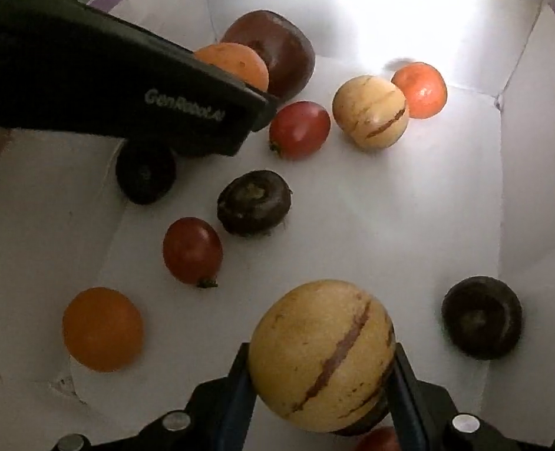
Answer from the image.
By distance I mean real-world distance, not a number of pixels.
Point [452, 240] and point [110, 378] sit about 0.21 meters from each other.
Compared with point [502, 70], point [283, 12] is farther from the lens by 0.03 meters.
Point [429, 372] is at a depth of 0.16 meters.
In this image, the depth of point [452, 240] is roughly 0.18 meters.
